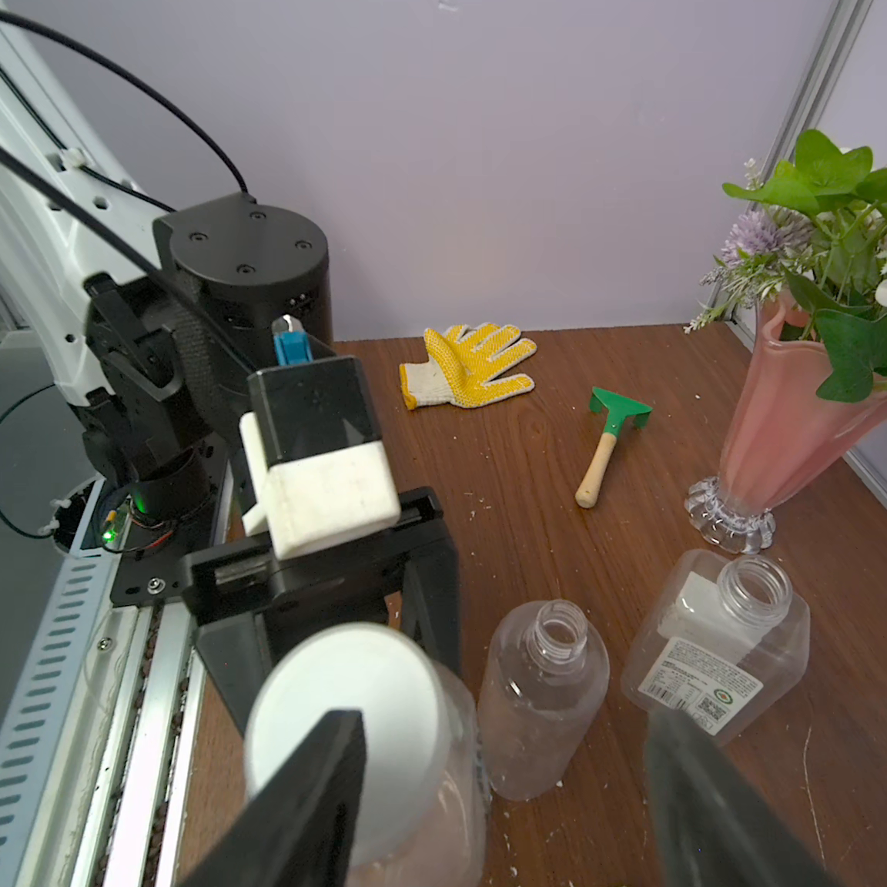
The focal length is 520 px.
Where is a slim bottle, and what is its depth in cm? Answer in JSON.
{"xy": [542, 690], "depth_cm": 28.0}
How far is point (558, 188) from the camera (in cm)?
67.4
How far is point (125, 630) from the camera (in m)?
0.42
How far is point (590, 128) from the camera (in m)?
0.64
